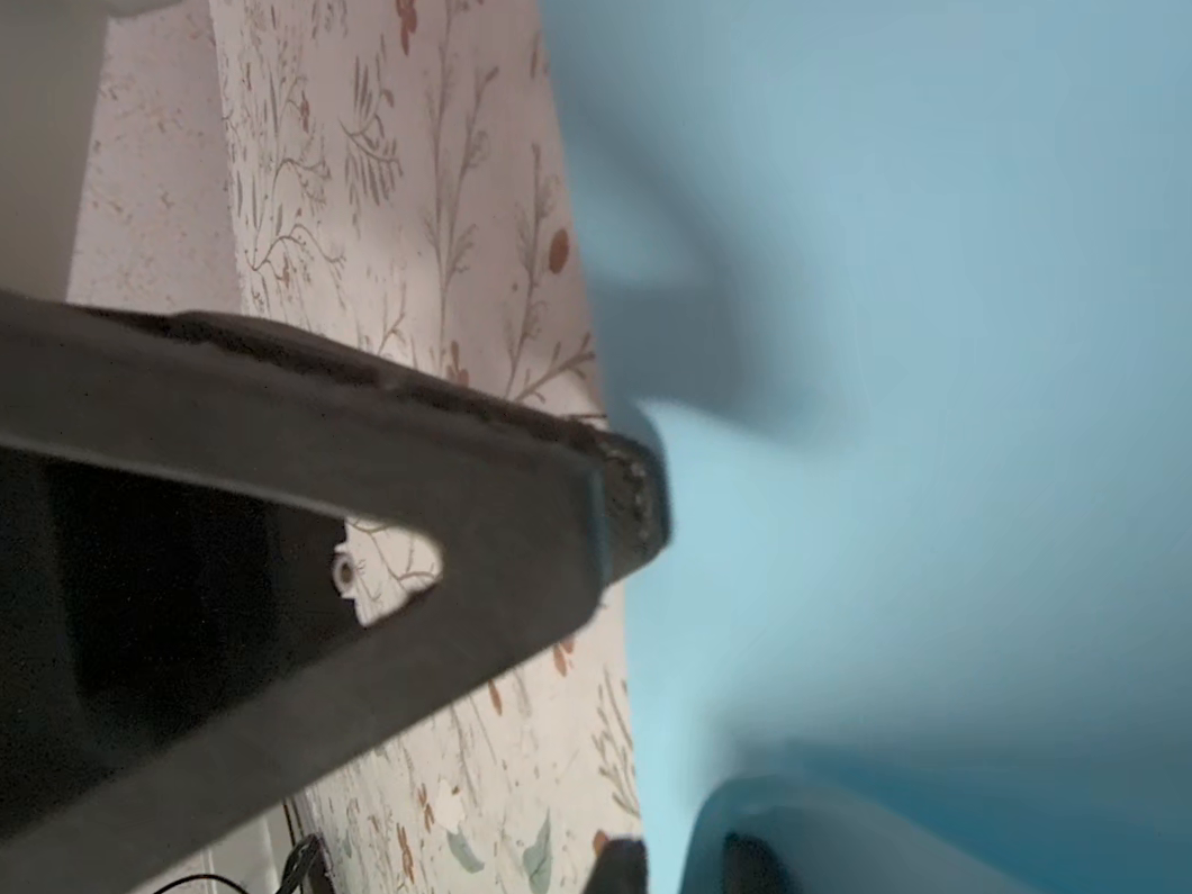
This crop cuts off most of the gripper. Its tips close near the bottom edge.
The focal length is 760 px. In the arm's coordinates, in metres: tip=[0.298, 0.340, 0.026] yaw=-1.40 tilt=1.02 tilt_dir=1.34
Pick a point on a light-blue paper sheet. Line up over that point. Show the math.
Light-blue paper sheet: at (1134, 160)
Where the gripper would land: (736, 858)
Offset right in the image ≈ 0.047 m
Offset up in the image ≈ 0.073 m
Image right, in the arm's axes = (cos(yaw), sin(yaw)) = (cos(-1.40), sin(-1.40)) = (0.170, -0.985)
Image up, in the arm's axes = (-sin(yaw), cos(yaw)) = (0.985, 0.170)
Move = offset right · image right + offset up · image up = 0.047 · (0.170, -0.985) + 0.073 · (0.985, 0.170) = (0.080, -0.034) m
New position = tip + move = (0.298, 0.340) + (0.080, -0.034) = (0.378, 0.306) m
Length of the move = √(0.080² + (-0.034)²) = 0.087 m
Already lined up (within 0.02 m)? 0.087 ≥ 0.02, so no
